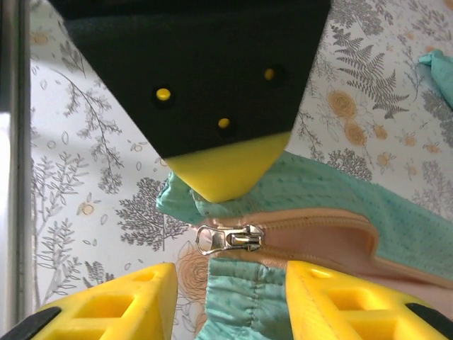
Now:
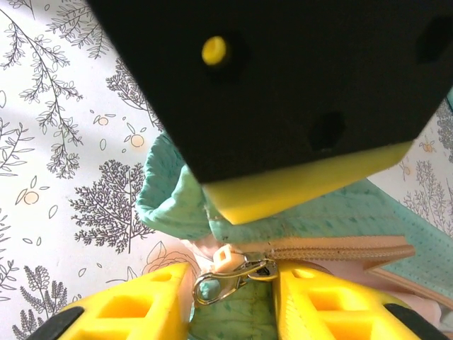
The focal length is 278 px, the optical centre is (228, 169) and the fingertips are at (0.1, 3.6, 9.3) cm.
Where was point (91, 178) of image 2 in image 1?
[131, 192]
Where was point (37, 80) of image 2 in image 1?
[88, 122]
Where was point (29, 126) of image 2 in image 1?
[84, 156]
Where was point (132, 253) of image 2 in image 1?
[166, 251]
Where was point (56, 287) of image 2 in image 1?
[109, 278]
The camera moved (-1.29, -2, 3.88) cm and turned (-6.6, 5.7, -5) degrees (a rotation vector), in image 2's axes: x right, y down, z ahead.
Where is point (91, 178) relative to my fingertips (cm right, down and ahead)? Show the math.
In image 1: (131, 192)
Lens distortion: small
Corrected for the turn = (131, 192) rotated by (6.6, -5.7, 5) degrees = (99, 150)
Shift in y = 150 − 178 = -28 px
Pixels from centre = 150 − 169 = -19 px
Depth = (focal length × move down − pixels from centre × move ahead) ÷ shift = (278 × (-2) − (-19) × 3.88) ÷ (-28) = (-556 − (-73.72)) ÷ (-28) = -482.28 ÷ (-28) = 17.2 cm
Right of the camera = (x − centre x) × depth ÷ focal length = (91 − 228) × 17.2 ÷ 278 = -8.5 cm
Down from the camera = (y − centre y) × depth ÷ focal length = (178 − 169) × 17.2 ÷ 278 = 0.6 cm
From the fingertips = (right, down, depth) − fingertips = (-8.5, 0.6, 17.2) − (0.1, 3.6, 9.3) = (-8.6, -3.0, 7.9) cm
If I closed now, would that point be between the fingertips? no
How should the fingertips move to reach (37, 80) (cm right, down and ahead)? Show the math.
In image 1: (88, 122)
Lens distortion: small, but there's too little parallax to triangulate reliably
Depth by eye ≈ 17.8 cm
Right of the camera ≈ -12.5 cm
Down from the camera ≈ -5.8 cm
From the fingertips = (right, down, depth) − fingertips = (-12.5, -5.8, 17.8) − (0.1, 3.6, 9.3) = (-12.6, -9.4, 8.5) cm
If I closed now, would that point be between the fingertips? no
